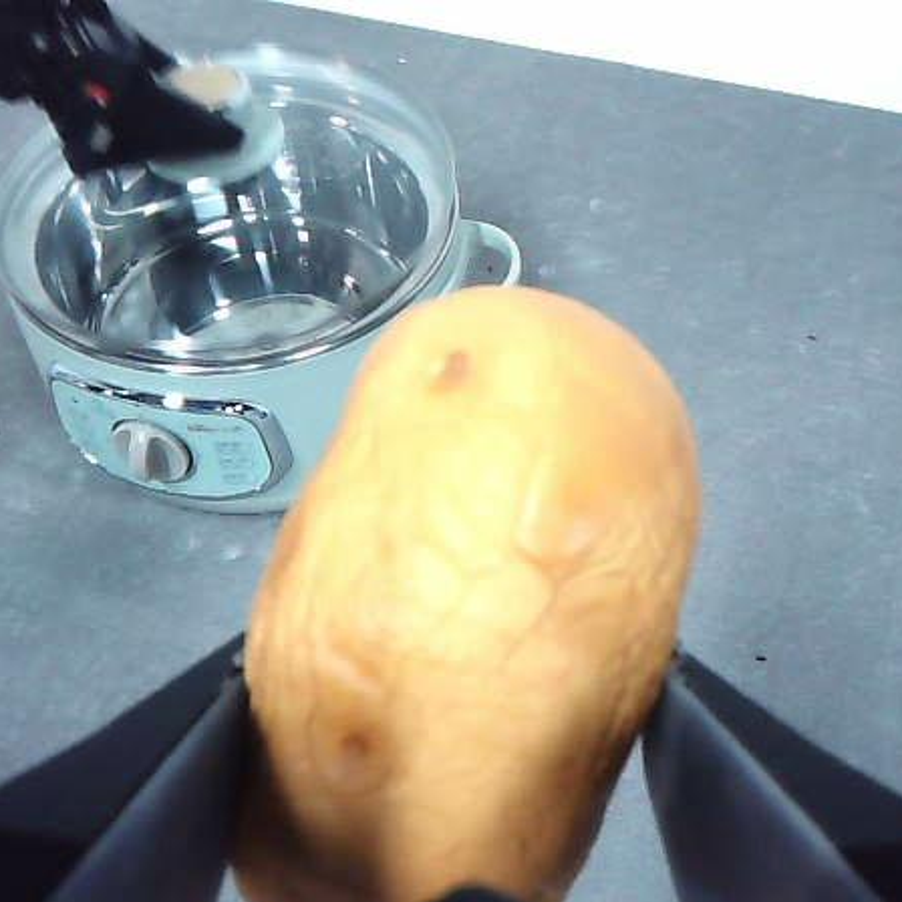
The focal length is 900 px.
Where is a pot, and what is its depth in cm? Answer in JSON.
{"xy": [214, 303], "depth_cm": 58.3}
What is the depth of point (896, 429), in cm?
56.3
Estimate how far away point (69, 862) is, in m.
0.074
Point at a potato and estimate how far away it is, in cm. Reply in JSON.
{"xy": [466, 615], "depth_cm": 9.4}
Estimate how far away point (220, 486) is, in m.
0.461
